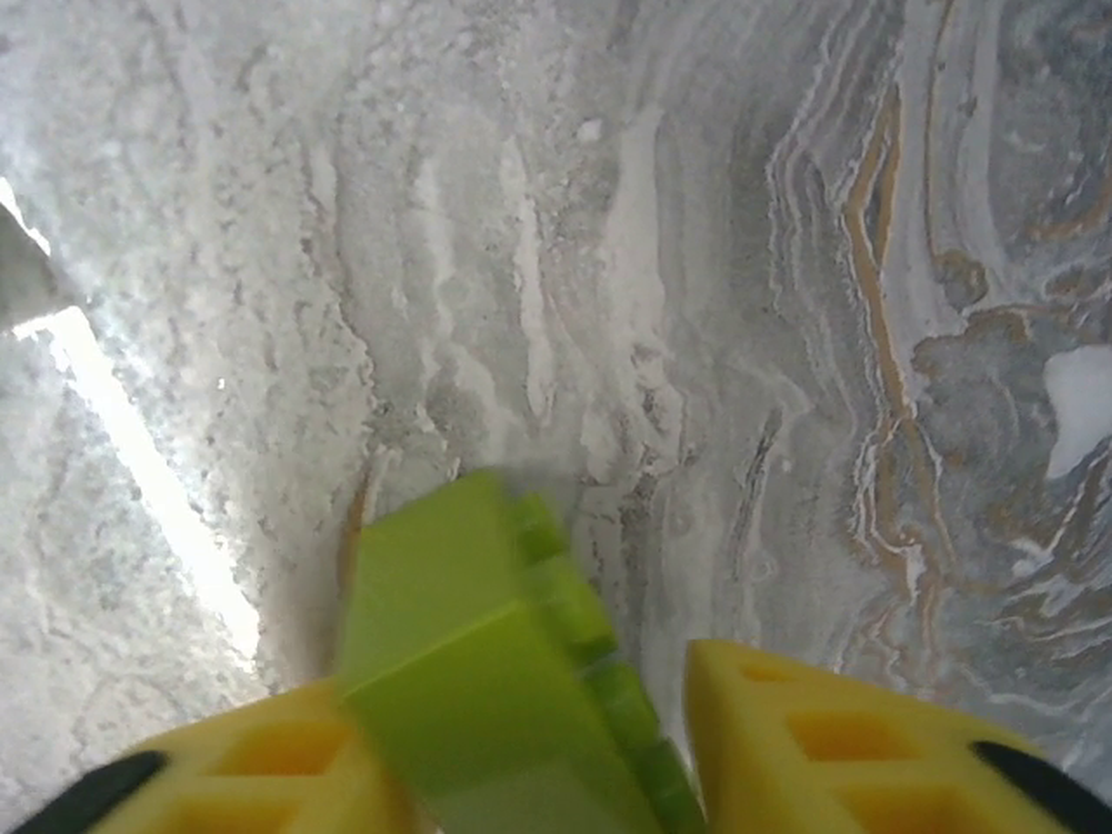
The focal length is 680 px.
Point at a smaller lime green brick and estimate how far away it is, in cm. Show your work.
Pixel: (483, 678)
Edges: (381, 754), (614, 637)
Apparent size = √((614 - 381)² + (754 - 637)²) = 261 px
Physical size ≈ 2.6 cm
Depth = focal length × physical size / apparent size = 680 × 2.6 / 261 = 6.8 cm
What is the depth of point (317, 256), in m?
0.08
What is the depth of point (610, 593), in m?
0.10
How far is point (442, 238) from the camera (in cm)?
7.8
